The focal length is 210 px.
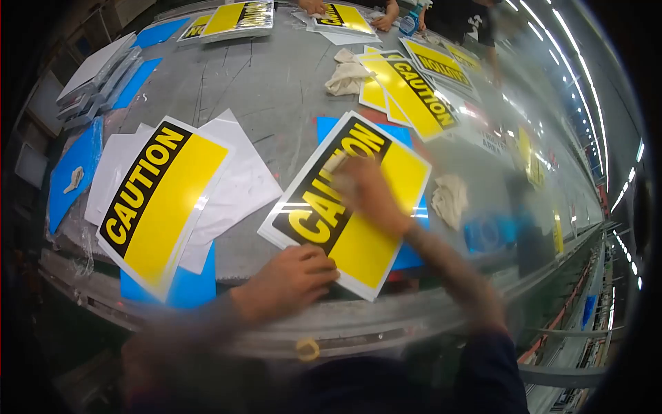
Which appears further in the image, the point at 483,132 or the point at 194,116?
the point at 483,132

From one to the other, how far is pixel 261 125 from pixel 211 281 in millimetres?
340

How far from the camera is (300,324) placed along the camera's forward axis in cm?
32.3

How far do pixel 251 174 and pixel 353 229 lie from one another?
0.226m

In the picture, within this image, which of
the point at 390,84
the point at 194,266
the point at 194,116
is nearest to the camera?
the point at 194,266

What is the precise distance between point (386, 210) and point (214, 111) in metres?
0.444

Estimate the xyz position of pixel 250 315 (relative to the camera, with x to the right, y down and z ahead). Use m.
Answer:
(-0.109, 0.158, 0.273)

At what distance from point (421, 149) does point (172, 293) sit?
65.1 centimetres

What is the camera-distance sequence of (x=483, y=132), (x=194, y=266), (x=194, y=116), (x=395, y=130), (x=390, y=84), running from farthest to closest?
(x=483, y=132)
(x=390, y=84)
(x=395, y=130)
(x=194, y=116)
(x=194, y=266)

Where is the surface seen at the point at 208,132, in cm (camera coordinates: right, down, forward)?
(-25.8, -16.9, 39.7)

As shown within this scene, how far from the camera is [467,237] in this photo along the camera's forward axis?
1.518ft

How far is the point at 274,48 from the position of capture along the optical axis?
1.689ft

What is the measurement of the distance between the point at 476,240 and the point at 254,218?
0.549 m

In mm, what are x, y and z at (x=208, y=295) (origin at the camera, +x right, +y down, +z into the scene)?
(-206, 154, 312)

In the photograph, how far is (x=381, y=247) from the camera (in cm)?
39.6

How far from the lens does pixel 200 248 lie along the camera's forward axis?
336mm

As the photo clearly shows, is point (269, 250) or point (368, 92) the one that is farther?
point (368, 92)

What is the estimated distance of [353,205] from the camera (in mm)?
397

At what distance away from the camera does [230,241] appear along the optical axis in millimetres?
357

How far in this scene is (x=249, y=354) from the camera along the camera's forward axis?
0.923ft

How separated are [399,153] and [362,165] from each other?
0.155 meters

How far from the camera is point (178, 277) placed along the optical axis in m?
0.307

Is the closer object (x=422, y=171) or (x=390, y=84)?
(x=422, y=171)
